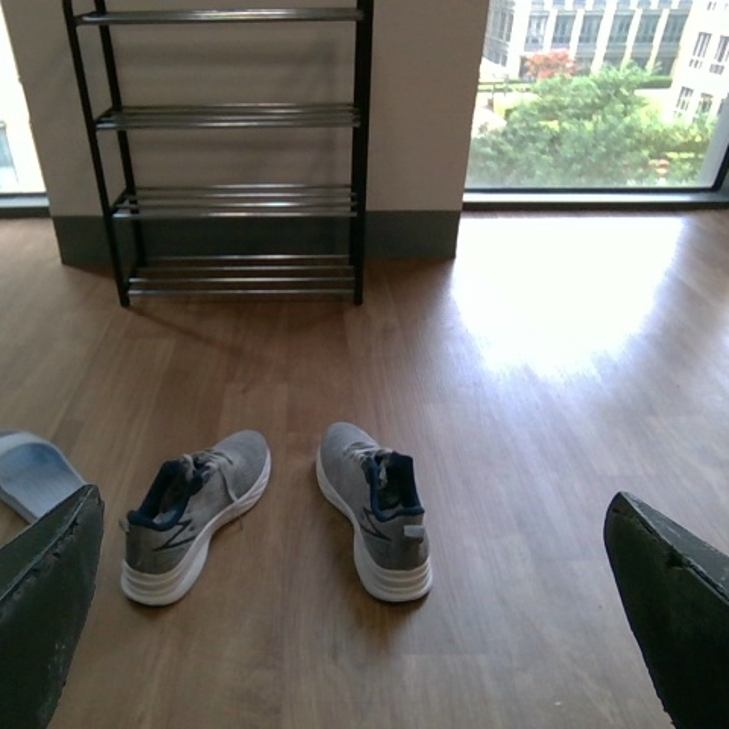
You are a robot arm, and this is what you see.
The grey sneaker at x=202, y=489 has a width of 3.7 inches.
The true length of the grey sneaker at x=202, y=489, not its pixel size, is 10.4 inches.
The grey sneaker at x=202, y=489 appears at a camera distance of 28.5 inches.
